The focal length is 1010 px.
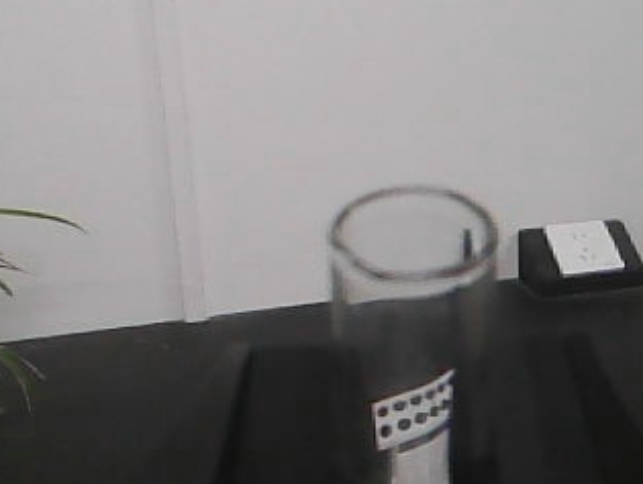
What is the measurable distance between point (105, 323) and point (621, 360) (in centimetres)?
62.3

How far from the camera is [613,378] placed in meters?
1.039

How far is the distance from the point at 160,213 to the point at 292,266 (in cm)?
17.9

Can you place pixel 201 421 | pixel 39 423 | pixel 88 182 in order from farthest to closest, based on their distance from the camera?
pixel 88 182
pixel 39 423
pixel 201 421

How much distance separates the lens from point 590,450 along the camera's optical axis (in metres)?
0.093

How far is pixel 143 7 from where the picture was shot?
1.181 metres

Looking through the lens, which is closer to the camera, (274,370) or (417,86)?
(274,370)

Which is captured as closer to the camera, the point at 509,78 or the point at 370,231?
the point at 370,231

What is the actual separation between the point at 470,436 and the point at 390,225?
25mm

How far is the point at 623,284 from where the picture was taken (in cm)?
127.8

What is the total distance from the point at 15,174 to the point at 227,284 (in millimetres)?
285

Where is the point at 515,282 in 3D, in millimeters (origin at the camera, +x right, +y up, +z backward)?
(255, -54, -1318)

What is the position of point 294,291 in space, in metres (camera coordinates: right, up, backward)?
(-0.033, -0.062, -1.309)

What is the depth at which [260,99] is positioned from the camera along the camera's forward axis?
4.041 ft

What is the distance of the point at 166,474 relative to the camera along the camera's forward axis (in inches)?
3.65

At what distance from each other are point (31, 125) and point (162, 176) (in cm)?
15.9

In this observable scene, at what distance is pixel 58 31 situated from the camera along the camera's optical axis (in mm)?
1175

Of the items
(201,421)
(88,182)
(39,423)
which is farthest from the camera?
(88,182)

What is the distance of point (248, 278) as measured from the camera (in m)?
1.296

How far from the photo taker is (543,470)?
90mm

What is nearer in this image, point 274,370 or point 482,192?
point 274,370

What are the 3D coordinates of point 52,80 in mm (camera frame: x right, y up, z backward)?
(-311, 188, -1190)

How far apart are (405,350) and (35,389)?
3.527 ft
